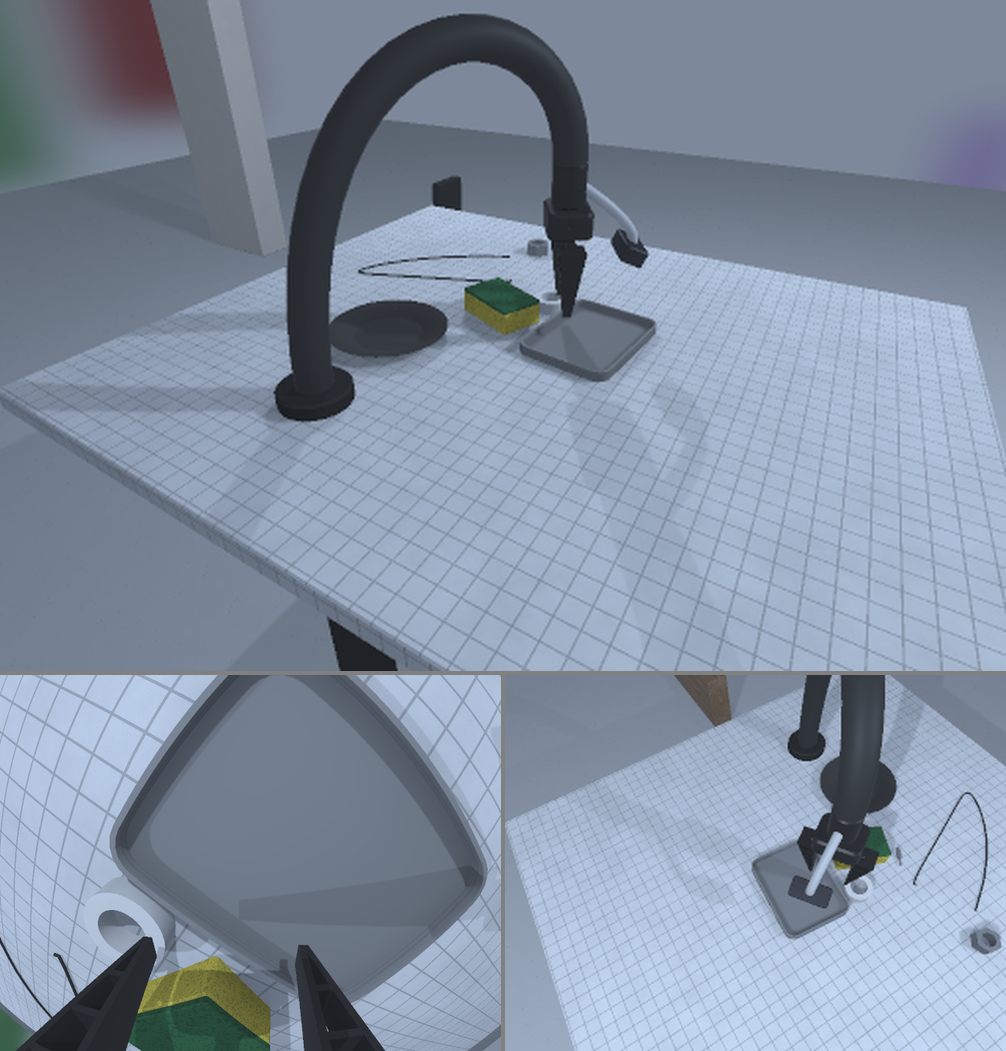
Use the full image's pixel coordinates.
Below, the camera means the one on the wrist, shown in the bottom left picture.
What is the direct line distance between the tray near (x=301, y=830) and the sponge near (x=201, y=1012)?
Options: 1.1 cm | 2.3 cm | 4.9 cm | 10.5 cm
10.5 cm
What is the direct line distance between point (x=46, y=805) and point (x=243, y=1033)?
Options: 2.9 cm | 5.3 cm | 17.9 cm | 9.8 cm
17.9 cm
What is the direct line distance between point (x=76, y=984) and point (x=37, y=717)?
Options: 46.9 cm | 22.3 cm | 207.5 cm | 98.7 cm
22.3 cm
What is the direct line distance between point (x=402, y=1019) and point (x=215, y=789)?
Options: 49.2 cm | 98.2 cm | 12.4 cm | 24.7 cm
24.7 cm
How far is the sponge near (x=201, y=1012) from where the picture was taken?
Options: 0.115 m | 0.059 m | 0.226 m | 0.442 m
0.115 m
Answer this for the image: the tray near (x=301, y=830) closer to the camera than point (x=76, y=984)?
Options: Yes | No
Yes
